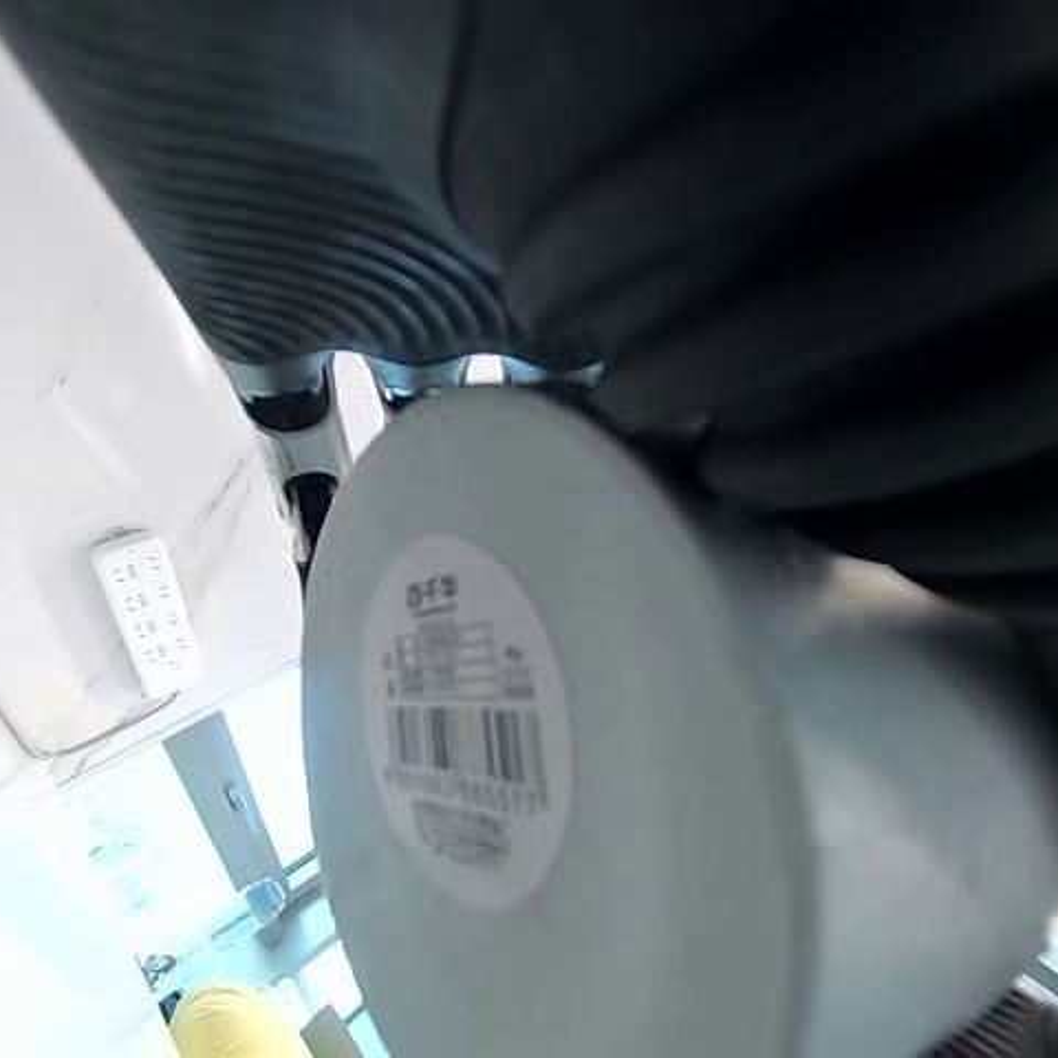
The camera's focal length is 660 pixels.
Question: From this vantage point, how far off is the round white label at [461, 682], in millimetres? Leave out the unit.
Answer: 76

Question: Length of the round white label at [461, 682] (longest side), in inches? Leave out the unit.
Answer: 1.7

